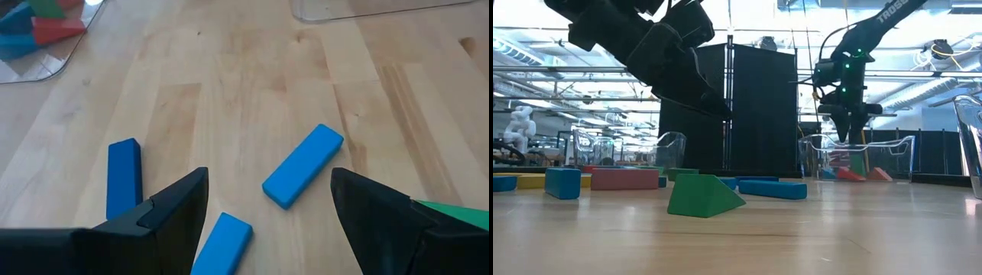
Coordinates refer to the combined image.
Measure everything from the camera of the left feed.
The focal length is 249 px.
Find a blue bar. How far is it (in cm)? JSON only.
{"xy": [303, 165], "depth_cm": 19.3}
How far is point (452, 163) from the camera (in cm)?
19.4
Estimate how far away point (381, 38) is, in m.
0.283
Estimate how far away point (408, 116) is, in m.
0.222
